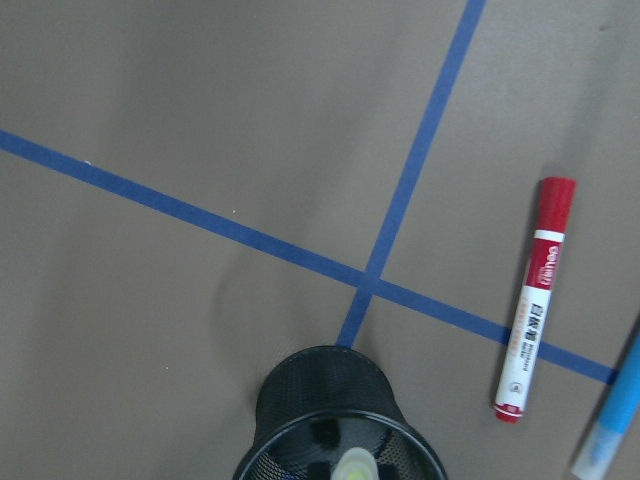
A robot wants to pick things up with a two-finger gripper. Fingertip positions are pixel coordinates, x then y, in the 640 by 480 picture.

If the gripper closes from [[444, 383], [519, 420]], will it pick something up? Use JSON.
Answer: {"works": false, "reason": "off_balance"}

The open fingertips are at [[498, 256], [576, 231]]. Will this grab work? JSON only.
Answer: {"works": true}

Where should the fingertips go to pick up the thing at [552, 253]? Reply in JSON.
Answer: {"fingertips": [[498, 293], [552, 304]]}

